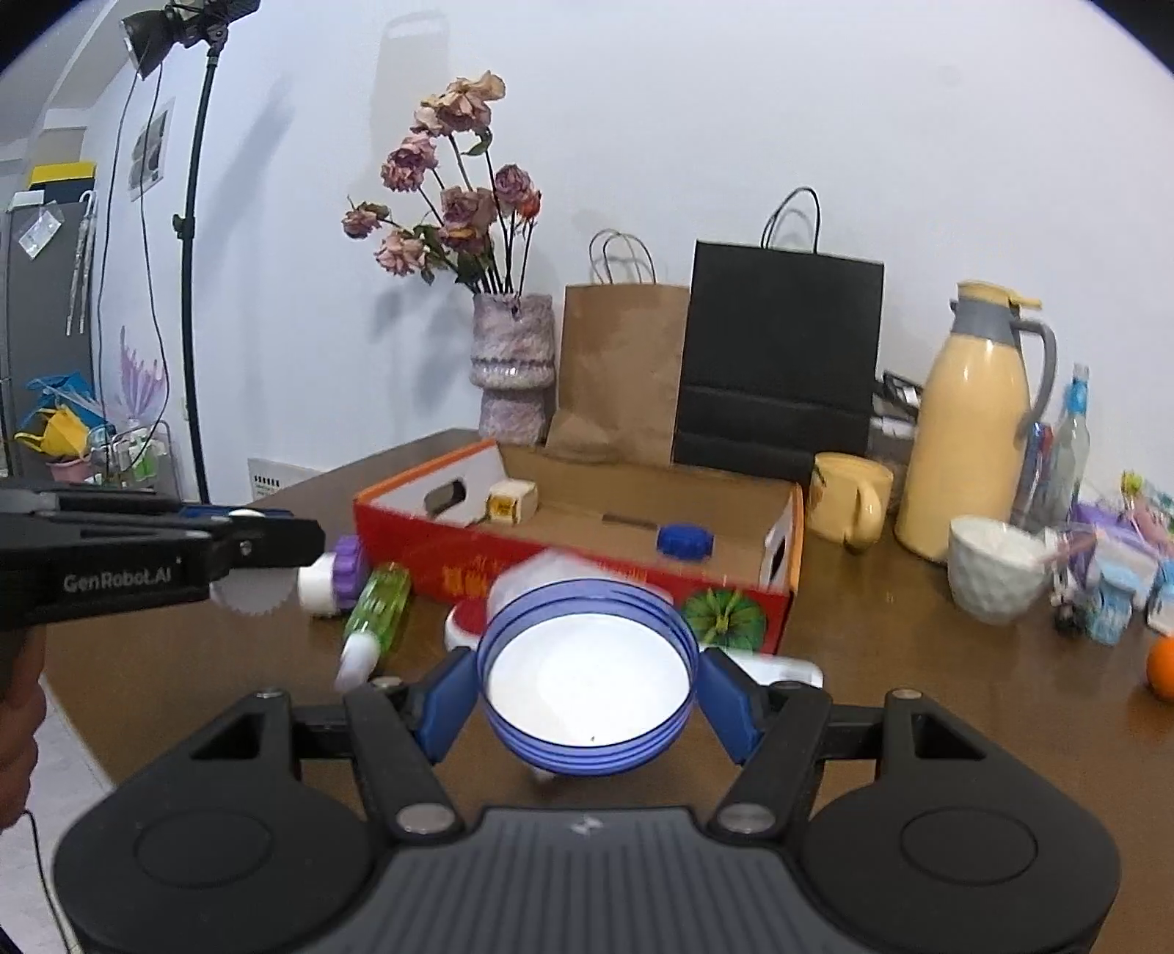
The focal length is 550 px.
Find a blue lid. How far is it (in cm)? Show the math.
Position in the image: (682, 541)
Edge pixels: (658, 538), (712, 545)
Apparent span = √((712 - 658)² + (545 - 538)²) = 54 px
True span ≈ 5.1 cm
Depth = focal length × true span / apparent span = 550 × 5.1 / 54 = 51.9 cm
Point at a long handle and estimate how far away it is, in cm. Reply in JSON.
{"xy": [1021, 326], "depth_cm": 40.9}
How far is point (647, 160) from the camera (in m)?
0.702
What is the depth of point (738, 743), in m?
0.103
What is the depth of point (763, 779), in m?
0.065
